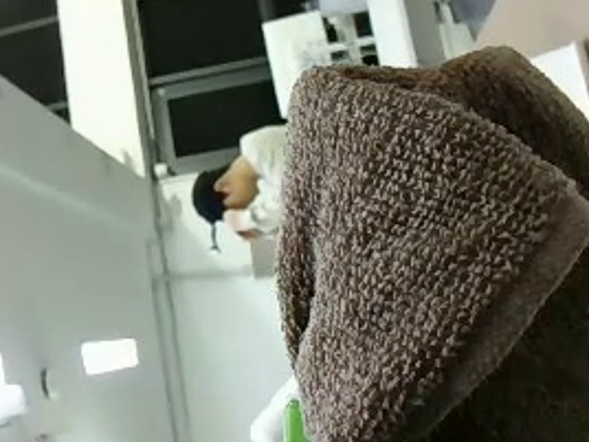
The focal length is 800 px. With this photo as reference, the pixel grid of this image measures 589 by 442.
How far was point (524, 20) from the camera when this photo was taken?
33.09 inches

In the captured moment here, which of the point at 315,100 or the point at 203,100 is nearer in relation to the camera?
the point at 315,100

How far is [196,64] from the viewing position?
19.849 feet

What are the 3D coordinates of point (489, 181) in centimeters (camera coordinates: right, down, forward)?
(2.9, -0.6, 11.7)

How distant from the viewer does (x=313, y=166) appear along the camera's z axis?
5.27 inches

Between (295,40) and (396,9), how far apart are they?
11.672 feet

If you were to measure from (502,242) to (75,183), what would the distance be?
15.516 feet

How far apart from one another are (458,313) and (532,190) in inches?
0.83

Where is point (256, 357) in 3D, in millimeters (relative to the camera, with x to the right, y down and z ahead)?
(-264, 978, 5700)

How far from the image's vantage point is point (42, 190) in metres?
4.13

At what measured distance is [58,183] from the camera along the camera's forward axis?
172.76 inches

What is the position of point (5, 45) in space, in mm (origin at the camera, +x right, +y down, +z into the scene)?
(-2225, -1381, 5858)

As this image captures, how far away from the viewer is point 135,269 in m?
5.32

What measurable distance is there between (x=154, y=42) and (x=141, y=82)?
33.5 cm

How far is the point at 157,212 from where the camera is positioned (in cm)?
586.1

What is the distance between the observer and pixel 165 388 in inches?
213.13

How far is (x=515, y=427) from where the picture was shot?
0.14 m
